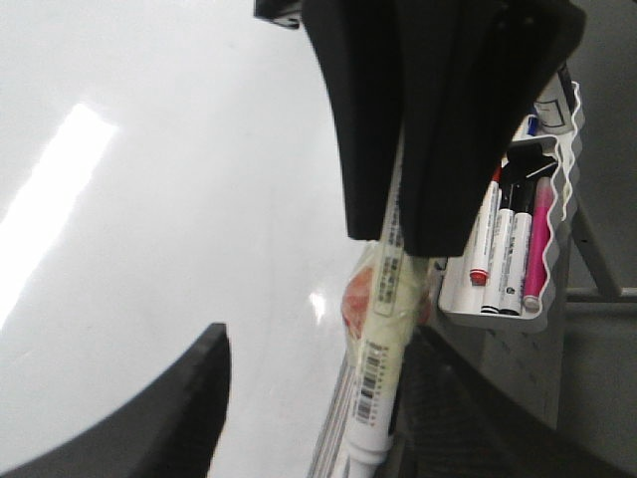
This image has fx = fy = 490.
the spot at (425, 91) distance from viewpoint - 114 mm
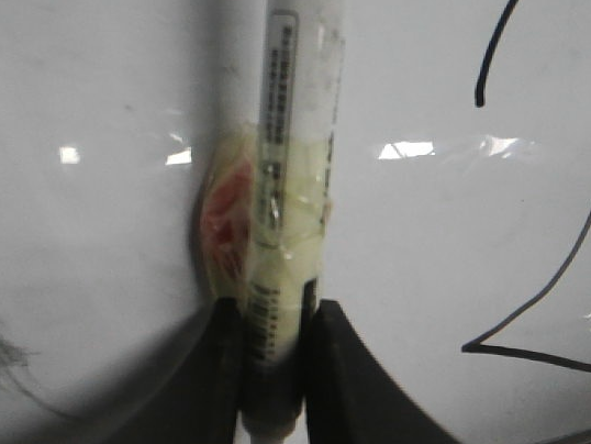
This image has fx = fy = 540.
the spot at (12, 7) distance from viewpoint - 92 mm
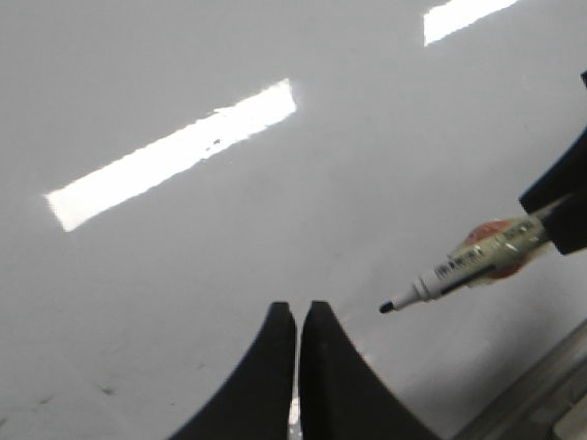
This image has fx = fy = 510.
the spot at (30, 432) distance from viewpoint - 263 mm
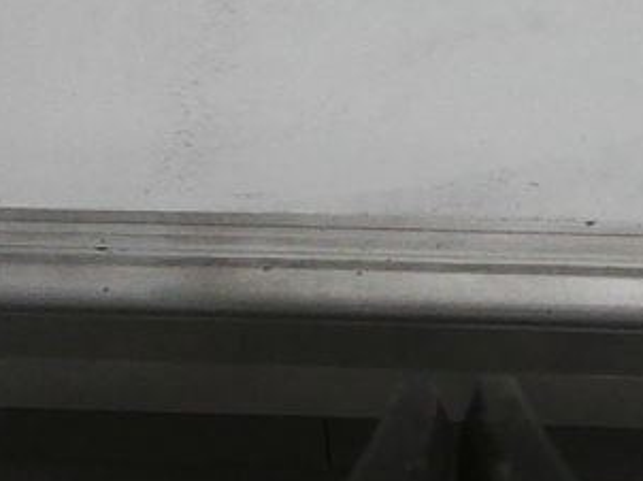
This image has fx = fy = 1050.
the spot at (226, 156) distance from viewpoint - 219 mm
